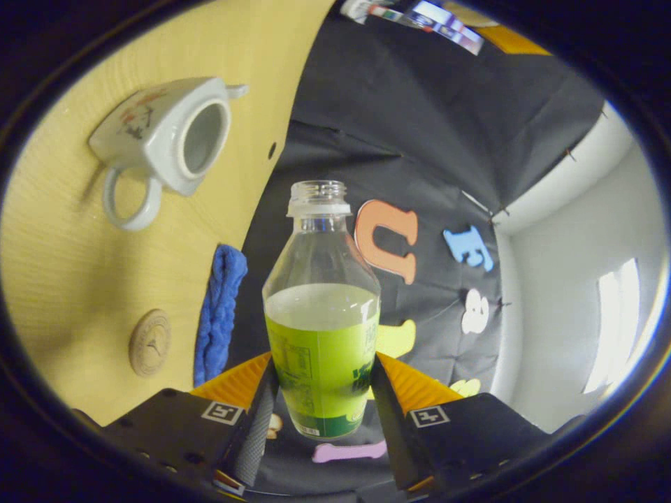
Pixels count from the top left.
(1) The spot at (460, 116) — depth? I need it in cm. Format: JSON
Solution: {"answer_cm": 74.8}
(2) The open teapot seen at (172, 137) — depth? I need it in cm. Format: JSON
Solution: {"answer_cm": 7.1}
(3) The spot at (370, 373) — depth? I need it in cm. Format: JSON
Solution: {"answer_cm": 10.9}
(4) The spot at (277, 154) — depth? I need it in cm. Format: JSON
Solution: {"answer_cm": 75.6}
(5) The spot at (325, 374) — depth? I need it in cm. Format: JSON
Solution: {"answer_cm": 9.0}
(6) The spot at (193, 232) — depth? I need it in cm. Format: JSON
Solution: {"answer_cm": 29.6}
